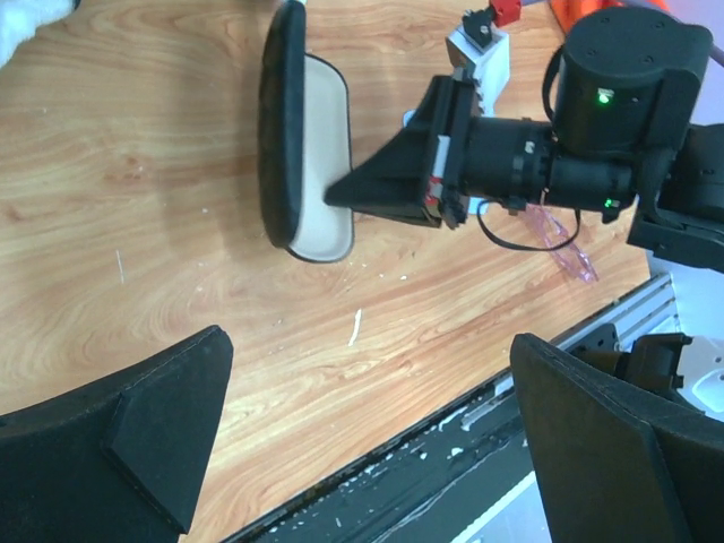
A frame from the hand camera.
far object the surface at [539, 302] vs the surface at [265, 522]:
surface at [539, 302]
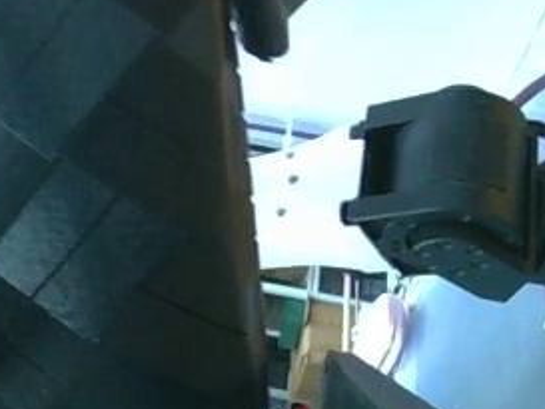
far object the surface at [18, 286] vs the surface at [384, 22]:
surface at [384, 22]
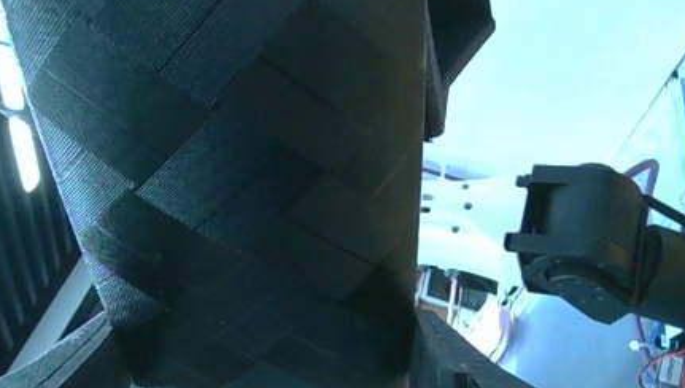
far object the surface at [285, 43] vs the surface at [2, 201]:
surface at [2, 201]
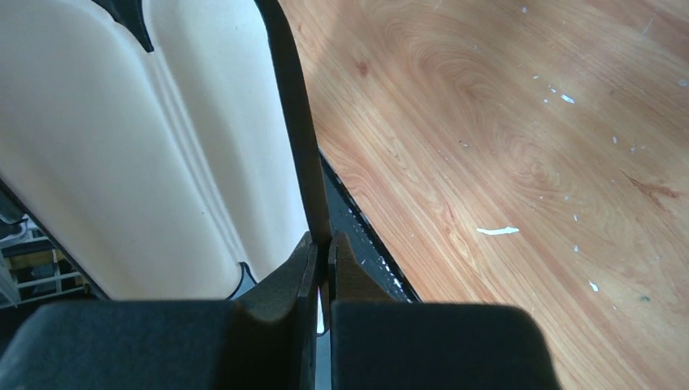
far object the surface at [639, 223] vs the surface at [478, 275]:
surface at [478, 275]
